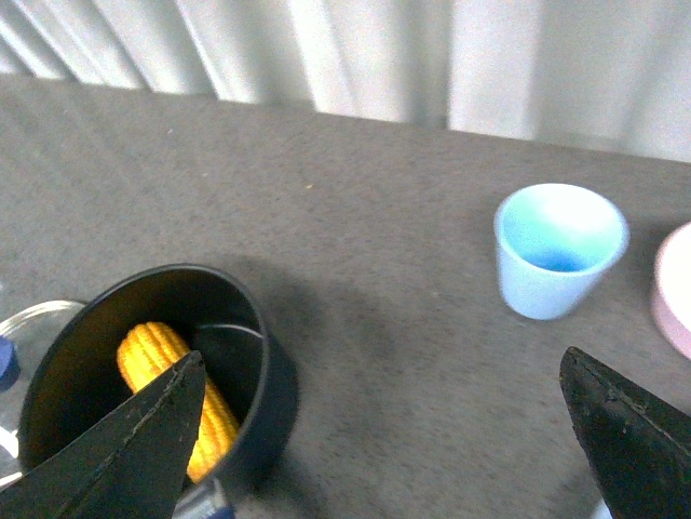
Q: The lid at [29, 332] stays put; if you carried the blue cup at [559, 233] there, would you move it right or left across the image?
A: left
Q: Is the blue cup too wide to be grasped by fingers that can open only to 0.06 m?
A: yes
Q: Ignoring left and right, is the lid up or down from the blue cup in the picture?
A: down
